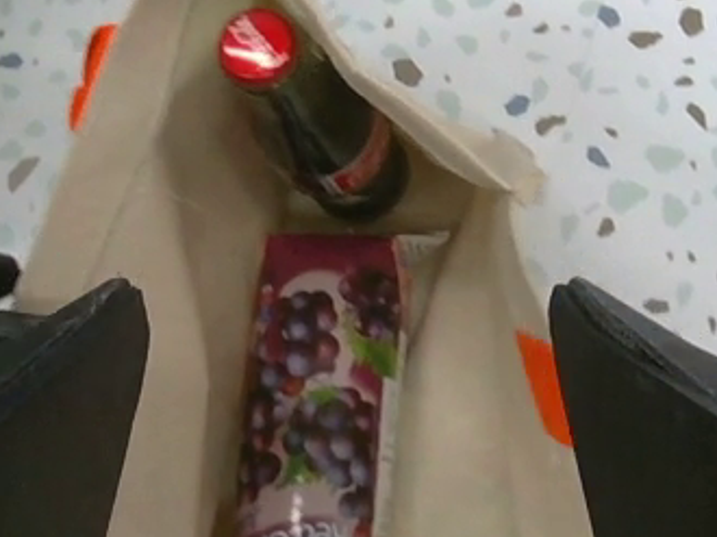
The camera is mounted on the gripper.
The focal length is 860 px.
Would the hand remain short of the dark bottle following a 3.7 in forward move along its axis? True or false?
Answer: True
